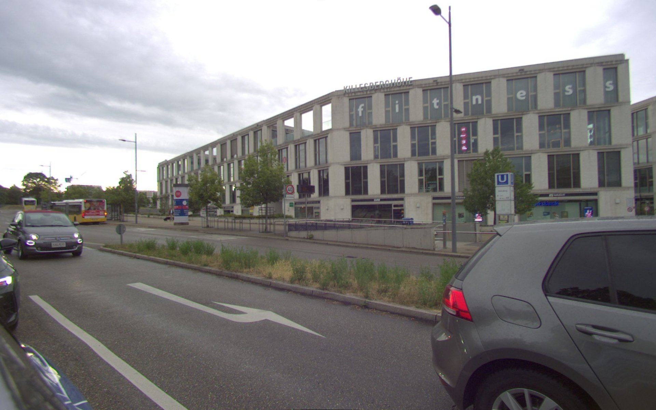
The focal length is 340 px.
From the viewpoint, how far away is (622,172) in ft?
106

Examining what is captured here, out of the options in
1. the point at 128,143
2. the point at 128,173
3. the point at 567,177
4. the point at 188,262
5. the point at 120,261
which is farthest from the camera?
the point at 128,173

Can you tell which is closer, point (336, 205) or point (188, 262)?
point (188, 262)

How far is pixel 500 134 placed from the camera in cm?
3564

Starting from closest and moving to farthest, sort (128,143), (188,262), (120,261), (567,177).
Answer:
(188,262) < (120,261) < (567,177) < (128,143)

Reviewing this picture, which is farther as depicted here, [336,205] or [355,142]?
[355,142]

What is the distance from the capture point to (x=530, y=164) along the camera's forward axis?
34759 mm

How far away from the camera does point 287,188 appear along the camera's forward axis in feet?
80.6

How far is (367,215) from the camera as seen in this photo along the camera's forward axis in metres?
39.4

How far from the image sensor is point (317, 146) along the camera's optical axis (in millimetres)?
43443

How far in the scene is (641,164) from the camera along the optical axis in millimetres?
47114

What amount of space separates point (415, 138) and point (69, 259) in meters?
34.1

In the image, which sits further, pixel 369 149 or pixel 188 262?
pixel 369 149

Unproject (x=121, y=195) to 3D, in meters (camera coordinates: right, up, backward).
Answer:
(-26.20, 1.06, -44.28)

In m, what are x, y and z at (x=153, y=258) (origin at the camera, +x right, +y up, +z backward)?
(-5.12, -1.62, -10.29)

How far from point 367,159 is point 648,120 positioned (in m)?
40.2

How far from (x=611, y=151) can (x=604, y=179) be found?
8.81 ft

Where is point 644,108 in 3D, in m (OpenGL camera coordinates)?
(44.02, 12.65, -46.71)

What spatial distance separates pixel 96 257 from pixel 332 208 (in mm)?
30672

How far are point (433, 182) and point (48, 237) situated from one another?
112 ft

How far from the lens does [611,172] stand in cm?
3274

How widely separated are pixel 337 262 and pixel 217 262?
13.4 ft

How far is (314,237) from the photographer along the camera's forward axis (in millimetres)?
19709
